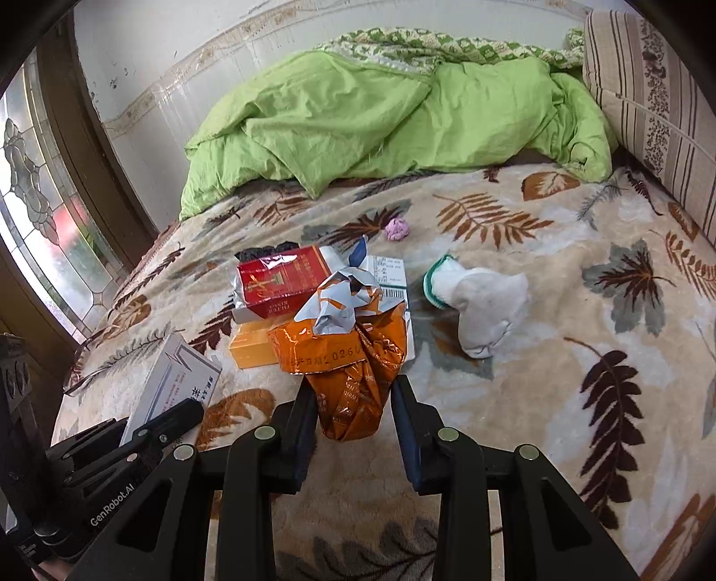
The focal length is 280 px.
- Where along the depth axis is the orange foil wrapper @ (345, 357), counting from the camera? (Unit: centimetres) Answer in a sentence.
- It's 10.6 cm away.
- Where along the depth axis is the spot at (244, 238), counting from the camera? (Unit: centimetres) Answer in a sentence.
- It's 43.3 cm away.
- Where along the depth axis is the spot at (263, 427), counting from the camera? (Unit: centimetres) Answer in a sentence.
- It's 7.6 cm away.
- Where along the depth axis is the spot at (332, 415), counting from the camera? (Unit: centimetres) Answer in a sentence.
- It's 10.7 cm away.
- Where along the depth axis is the spot at (308, 319), counting from the camera? (Unit: centimetres) Answer in a sentence.
- It's 11.4 cm away.
- Where along the depth axis is the spot at (367, 135), counting from the camera? (Unit: centimetres) Answer in a sentence.
- It's 42.4 cm away.
